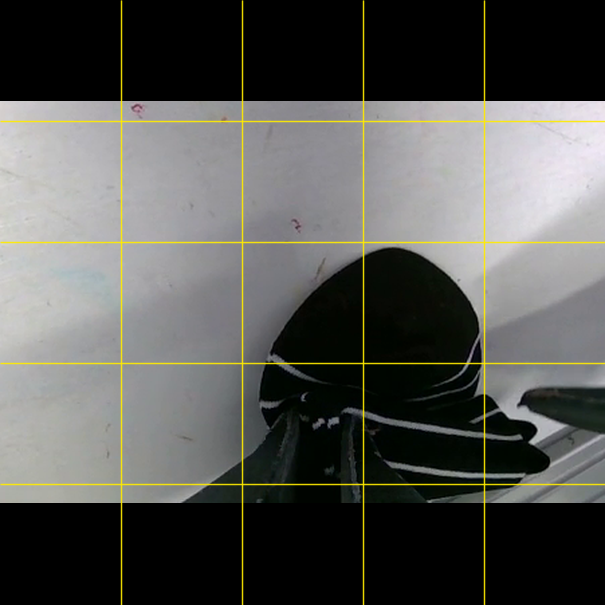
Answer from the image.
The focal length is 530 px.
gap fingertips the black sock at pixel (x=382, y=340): 3.0 cm
